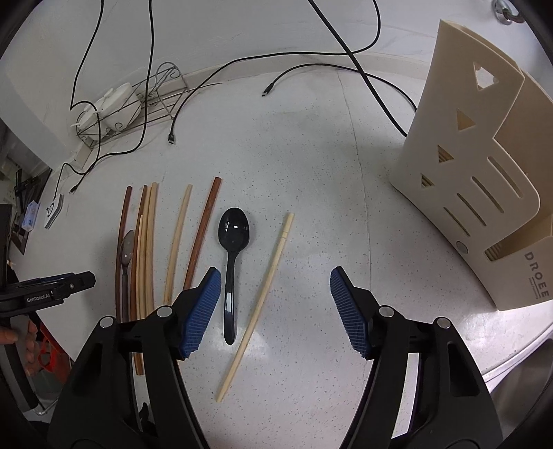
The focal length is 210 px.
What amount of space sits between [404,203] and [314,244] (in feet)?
0.337

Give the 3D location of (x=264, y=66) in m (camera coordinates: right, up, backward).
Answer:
(-0.020, 0.278, -0.318)

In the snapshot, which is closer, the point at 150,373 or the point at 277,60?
the point at 150,373

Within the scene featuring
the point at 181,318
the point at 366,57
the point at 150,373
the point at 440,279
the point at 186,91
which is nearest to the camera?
the point at 150,373

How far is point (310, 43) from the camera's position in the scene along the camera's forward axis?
0.271 meters

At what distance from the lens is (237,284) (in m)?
0.186

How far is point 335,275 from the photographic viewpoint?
0.108 metres

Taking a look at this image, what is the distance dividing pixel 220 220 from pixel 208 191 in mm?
53

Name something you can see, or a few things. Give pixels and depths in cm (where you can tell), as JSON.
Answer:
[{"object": "speckled white countertop", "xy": [311, 145], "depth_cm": 23.7}, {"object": "glossy black plastic spoon", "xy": [232, 241], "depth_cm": 19.3}, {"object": "pale single bamboo chopstick", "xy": [262, 296], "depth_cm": 17.5}, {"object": "cream slotted plastic utensil holder", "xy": [484, 193]}]

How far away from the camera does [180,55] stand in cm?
29.2

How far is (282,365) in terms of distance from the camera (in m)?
0.149

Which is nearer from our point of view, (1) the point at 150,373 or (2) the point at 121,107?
(1) the point at 150,373

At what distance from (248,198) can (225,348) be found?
152 millimetres

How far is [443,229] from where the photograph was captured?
156 millimetres

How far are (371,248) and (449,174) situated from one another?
9.6 cm

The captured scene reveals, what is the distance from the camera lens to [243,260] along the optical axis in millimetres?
195

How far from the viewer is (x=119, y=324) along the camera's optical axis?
0.206 feet

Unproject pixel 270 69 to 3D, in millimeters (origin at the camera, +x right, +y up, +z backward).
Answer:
(-8, 274, -323)
